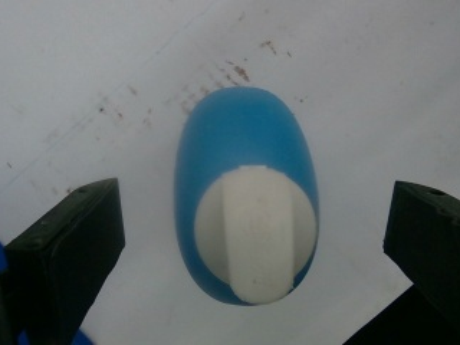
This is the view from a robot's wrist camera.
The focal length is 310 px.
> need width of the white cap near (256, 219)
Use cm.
~3.2 cm.
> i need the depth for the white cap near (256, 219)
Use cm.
~7.5 cm.
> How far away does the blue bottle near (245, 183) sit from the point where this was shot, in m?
~0.082 m.
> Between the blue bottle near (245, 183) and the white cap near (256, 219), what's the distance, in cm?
~1.1 cm.
